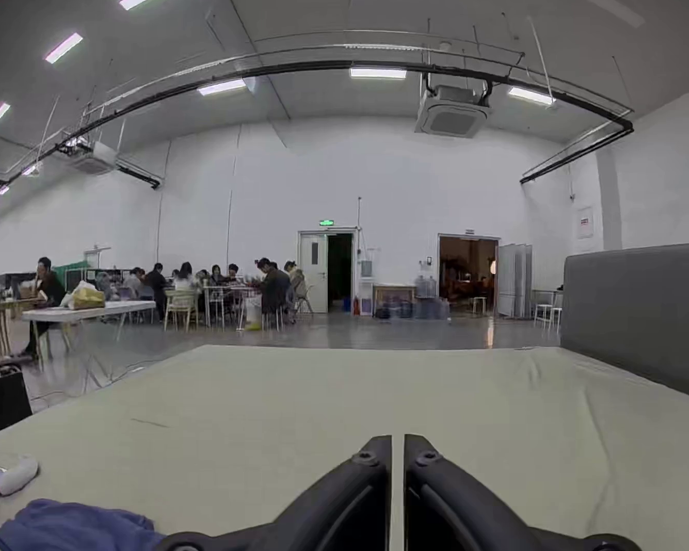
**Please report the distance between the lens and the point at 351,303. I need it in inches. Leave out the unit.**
285.3

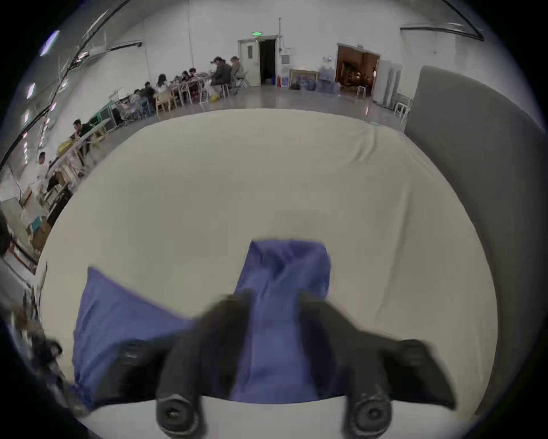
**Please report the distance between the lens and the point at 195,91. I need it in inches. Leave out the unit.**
142.2

